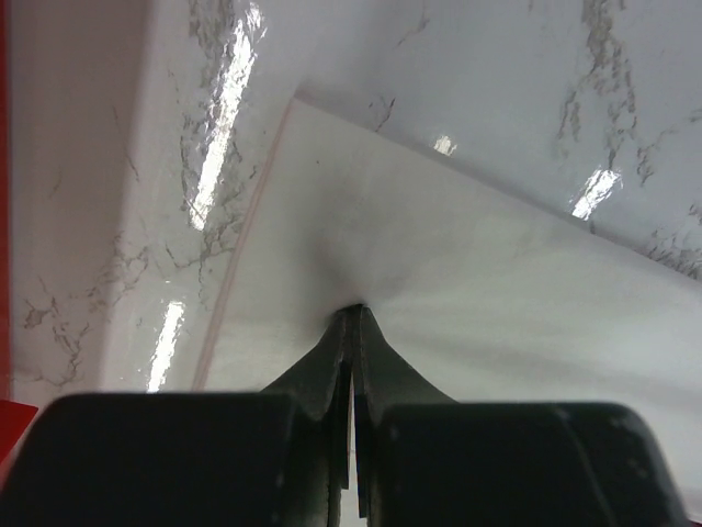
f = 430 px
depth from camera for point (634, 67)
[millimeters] 111 millimeters
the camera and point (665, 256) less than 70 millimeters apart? no
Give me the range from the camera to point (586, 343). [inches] 6.4 inches
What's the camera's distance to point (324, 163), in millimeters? 122 millimeters
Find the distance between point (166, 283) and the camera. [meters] 0.144 meters
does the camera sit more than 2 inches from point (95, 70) yes
